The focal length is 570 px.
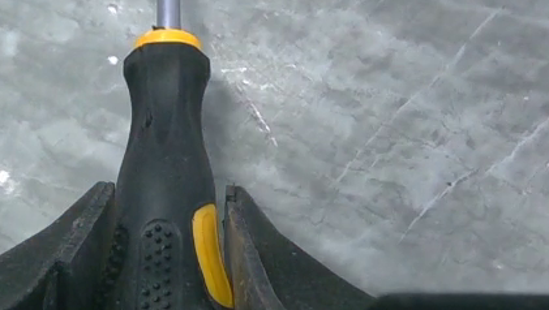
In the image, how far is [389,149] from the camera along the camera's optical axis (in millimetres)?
163

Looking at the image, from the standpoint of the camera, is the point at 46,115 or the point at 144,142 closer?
the point at 144,142

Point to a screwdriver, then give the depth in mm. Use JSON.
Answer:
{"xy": [164, 143], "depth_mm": 122}

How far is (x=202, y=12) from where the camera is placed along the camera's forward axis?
0.541ft

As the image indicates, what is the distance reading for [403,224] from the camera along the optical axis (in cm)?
16.2

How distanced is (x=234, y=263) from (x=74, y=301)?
3.3cm

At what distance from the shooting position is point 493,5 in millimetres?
163

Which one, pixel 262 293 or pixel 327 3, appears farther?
pixel 327 3

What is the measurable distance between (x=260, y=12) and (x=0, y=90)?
84 millimetres

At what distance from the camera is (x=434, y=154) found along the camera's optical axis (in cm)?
16.2

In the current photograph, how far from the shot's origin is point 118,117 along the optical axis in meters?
0.17

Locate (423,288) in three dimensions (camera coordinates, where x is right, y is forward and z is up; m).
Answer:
(0.039, 0.162, -0.036)

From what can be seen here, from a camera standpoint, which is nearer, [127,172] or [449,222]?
[127,172]

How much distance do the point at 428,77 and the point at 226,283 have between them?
8.4cm

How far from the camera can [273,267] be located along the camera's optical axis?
93 mm

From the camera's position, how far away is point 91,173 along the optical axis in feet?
0.54

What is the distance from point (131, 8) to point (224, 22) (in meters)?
0.03

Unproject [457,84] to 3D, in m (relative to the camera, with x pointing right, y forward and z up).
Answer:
(0.049, 0.163, 0.020)
